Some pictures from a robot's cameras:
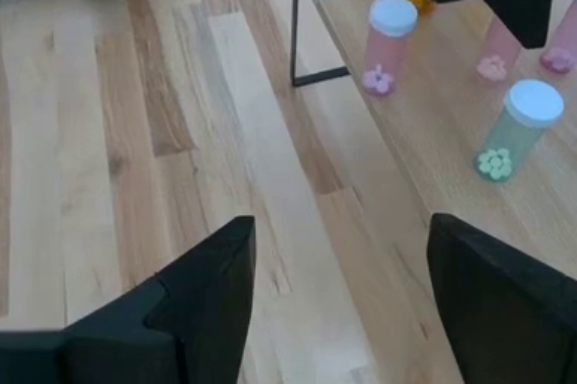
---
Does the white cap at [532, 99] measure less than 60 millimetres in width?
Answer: yes
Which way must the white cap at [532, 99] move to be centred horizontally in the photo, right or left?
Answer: left
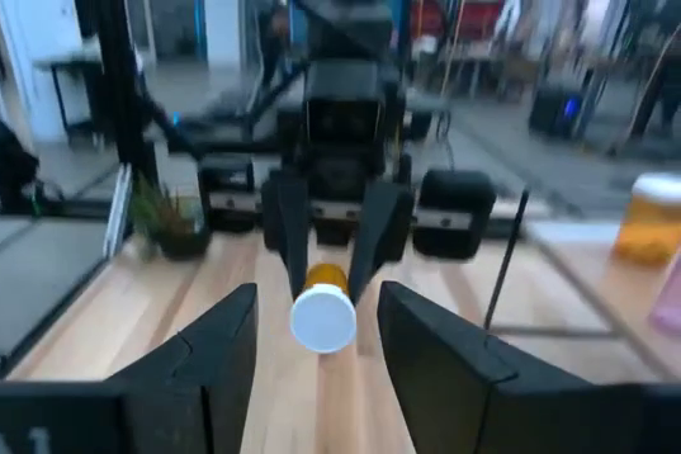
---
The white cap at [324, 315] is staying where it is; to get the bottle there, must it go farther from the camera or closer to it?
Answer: closer
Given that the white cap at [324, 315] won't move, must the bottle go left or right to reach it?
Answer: left
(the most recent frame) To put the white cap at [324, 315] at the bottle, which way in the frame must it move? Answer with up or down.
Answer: up
